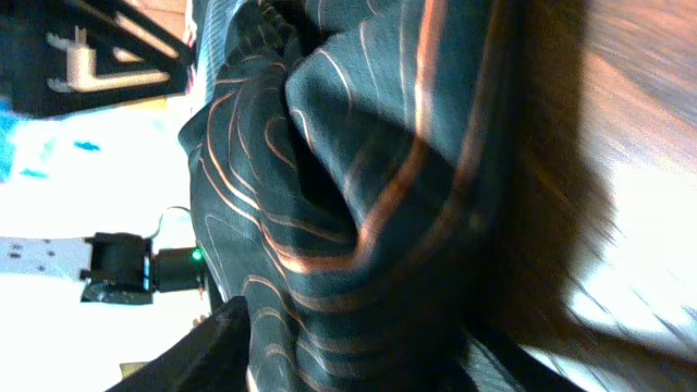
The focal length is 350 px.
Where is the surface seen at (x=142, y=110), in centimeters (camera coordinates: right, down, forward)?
(-51.6, -21.3, 89.2)

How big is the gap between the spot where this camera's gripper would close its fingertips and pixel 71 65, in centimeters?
19.7

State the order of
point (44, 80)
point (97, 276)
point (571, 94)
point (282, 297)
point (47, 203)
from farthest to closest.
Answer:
point (47, 203)
point (97, 276)
point (44, 80)
point (282, 297)
point (571, 94)

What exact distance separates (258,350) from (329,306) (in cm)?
4.5

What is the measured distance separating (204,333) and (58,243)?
474 mm

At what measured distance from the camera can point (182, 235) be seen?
0.532 meters

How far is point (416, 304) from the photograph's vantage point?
0.072 meters

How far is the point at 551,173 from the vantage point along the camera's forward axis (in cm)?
6.5

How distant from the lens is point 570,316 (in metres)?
0.063

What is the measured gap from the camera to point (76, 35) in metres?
0.180

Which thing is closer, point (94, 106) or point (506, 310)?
point (506, 310)

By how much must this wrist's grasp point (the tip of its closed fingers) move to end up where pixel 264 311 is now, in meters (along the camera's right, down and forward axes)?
(-0.023, -0.001, 0.005)

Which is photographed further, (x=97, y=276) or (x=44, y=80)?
(x=97, y=276)

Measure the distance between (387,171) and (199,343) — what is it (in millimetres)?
49

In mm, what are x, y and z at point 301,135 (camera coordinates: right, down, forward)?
(-10, -14, 83)

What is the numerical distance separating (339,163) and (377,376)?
0.047m

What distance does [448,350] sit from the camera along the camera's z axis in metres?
0.082

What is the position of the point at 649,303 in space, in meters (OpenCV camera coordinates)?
(0.045, 0.016, 0.052)

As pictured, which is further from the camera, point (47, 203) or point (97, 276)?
point (47, 203)

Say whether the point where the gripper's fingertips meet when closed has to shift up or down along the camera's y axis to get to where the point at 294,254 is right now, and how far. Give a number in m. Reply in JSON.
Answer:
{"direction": "up", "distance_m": 0.022}

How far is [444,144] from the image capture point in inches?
2.60

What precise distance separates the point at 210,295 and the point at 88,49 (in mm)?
331

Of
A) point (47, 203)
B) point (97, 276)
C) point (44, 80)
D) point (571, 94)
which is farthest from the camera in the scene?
point (47, 203)

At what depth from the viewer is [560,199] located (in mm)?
64

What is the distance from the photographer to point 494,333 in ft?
0.230

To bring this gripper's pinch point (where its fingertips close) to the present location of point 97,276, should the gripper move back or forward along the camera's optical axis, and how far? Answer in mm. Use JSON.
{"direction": "forward", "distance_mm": 330}

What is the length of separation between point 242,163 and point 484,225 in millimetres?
63
